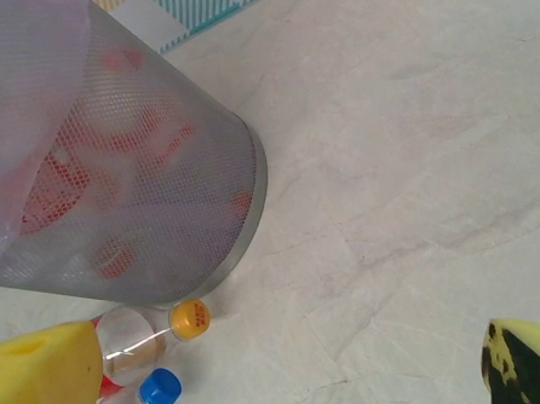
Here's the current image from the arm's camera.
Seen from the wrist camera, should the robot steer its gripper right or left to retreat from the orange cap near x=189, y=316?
right
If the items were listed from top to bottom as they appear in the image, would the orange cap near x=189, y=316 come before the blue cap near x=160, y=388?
yes
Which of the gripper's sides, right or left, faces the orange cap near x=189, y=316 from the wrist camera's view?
left
